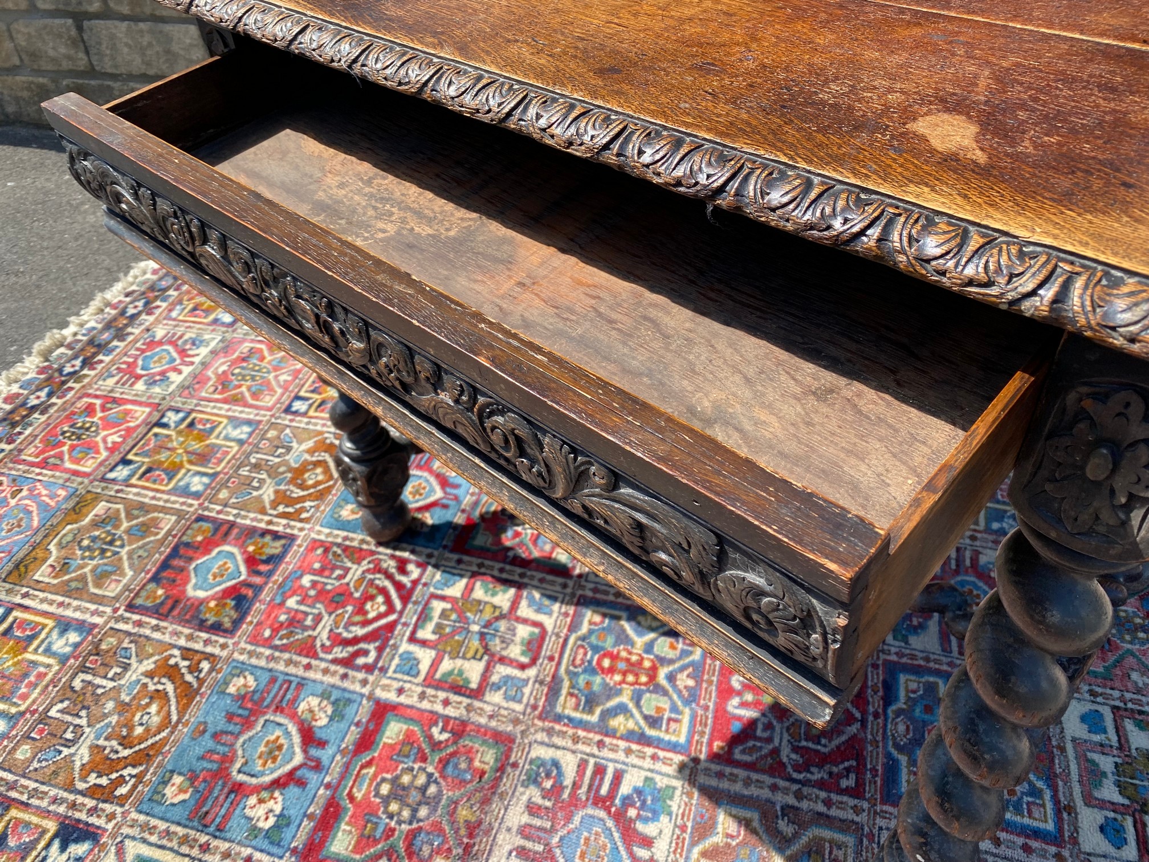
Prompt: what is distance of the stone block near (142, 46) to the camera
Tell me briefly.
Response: Approximately 2.51 metres.

